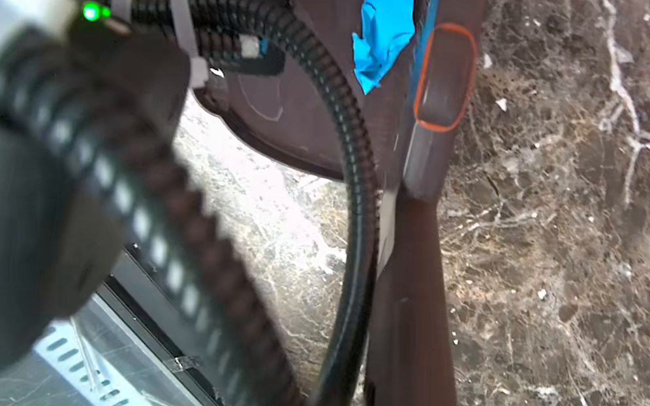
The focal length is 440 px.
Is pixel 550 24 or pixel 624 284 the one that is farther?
pixel 624 284

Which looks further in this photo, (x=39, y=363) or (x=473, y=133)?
(x=39, y=363)

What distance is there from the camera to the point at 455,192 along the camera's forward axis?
30.2cm

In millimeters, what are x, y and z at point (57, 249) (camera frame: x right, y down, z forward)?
(-35, 6, 67)

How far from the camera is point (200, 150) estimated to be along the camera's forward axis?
311 mm

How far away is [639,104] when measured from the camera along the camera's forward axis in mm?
266

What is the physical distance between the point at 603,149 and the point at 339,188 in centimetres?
18.9

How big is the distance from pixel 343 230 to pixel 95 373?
0.22m

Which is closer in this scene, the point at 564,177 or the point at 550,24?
the point at 550,24

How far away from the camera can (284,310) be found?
0.35m

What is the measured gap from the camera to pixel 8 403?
1.309ft

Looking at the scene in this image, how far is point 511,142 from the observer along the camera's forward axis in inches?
11.24

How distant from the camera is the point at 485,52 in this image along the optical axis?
0.877 feet

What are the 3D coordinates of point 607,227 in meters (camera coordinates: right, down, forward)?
(0.215, 0.018, 0.300)

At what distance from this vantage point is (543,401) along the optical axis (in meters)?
0.36

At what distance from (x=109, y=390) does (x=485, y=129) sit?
347 millimetres

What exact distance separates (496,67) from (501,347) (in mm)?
214

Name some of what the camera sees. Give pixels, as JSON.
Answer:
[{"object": "dark brown brush", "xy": [410, 310]}]
